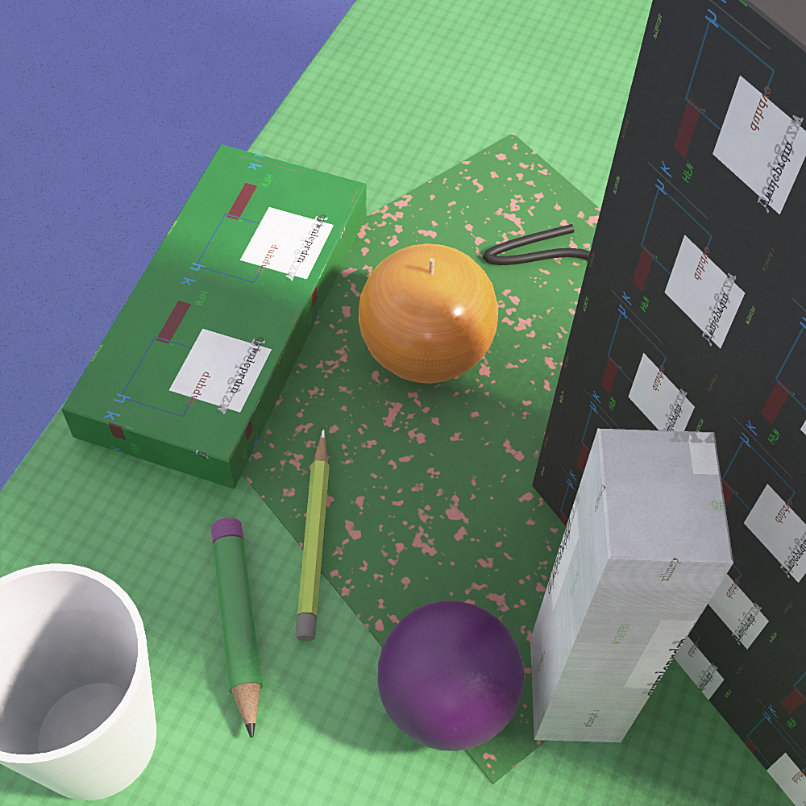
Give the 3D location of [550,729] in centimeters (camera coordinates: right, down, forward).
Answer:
(6.5, 14.4, 50.6)

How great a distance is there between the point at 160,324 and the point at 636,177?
301 millimetres

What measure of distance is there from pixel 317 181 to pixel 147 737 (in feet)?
1.07

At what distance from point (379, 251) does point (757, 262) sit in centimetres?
34.4

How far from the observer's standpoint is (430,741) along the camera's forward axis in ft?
1.58

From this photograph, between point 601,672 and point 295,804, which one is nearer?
point 601,672

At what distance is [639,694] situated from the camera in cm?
46.4

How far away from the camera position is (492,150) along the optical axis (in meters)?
0.72

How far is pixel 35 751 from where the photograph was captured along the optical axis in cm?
50.5

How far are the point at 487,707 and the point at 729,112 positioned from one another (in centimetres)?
25.9

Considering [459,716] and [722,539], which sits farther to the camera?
[459,716]

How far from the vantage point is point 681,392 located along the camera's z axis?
427 millimetres

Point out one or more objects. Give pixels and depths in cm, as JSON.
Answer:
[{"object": "box", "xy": [219, 317], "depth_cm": 60.8}, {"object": "cup", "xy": [73, 682], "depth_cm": 52.0}]

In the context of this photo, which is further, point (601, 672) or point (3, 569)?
point (3, 569)

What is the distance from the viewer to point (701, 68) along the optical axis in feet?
1.10

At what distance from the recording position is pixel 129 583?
0.56 m

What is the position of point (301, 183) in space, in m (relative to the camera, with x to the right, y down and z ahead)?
(-0.059, -0.126, 0.661)

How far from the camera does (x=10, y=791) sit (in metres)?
0.50
